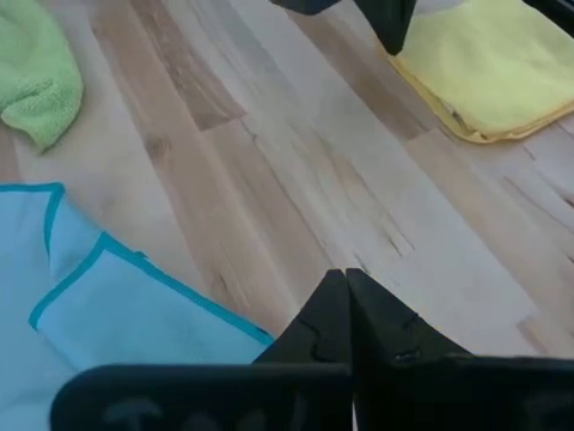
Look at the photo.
the surface at (573, 338) camera depth - 8.8 in
the surface at (457, 126) depth estimate - 12.0 in
camera distance the surface at (384, 224) minus the surface at (502, 351) - 1.7 in
camera-to-surface at (560, 278) distance - 9.6 in
depth of the surface at (163, 153) - 11.7 in
the surface at (163, 153) ↔ the surface at (384, 224) distance - 6.8 in
the surface at (69, 219) z-depth - 9.5 in
